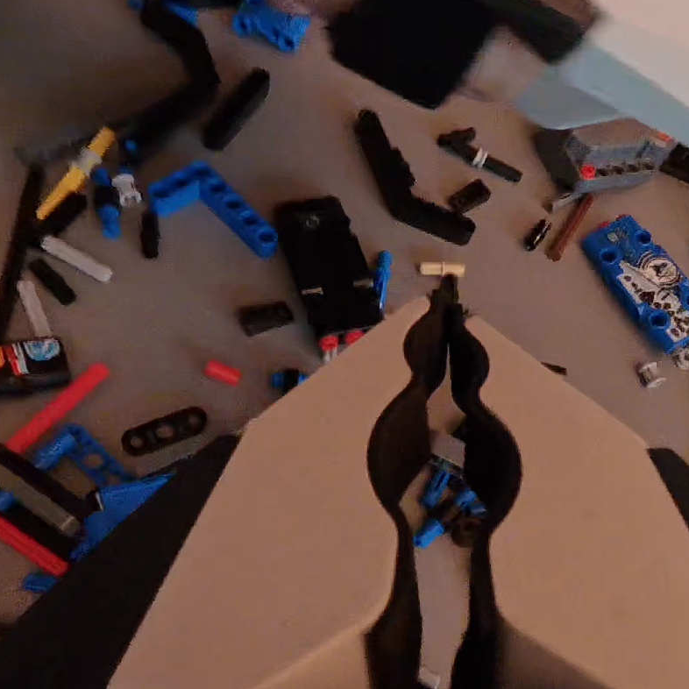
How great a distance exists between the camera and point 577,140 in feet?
0.885

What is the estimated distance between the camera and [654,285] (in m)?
0.254

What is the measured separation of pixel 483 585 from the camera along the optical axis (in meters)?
0.075

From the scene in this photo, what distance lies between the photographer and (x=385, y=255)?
248 millimetres

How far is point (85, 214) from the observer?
0.242 meters

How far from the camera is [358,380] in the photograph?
0.108 m

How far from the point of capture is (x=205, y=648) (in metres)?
0.070

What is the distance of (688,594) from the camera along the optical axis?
0.223ft
